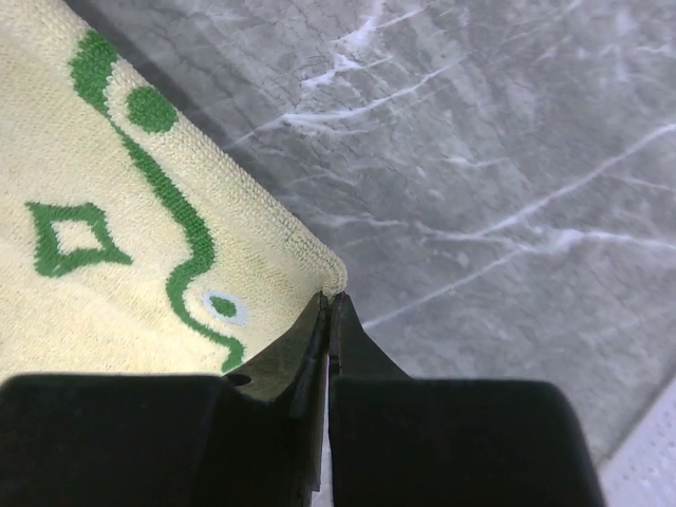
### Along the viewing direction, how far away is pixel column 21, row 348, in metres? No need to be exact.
0.16 m

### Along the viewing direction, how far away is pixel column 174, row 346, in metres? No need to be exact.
0.16 m

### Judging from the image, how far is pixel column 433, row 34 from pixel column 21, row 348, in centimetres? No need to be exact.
20 cm

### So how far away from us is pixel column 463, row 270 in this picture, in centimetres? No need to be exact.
21 cm

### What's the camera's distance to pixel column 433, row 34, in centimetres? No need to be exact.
15 cm

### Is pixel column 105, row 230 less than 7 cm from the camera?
no

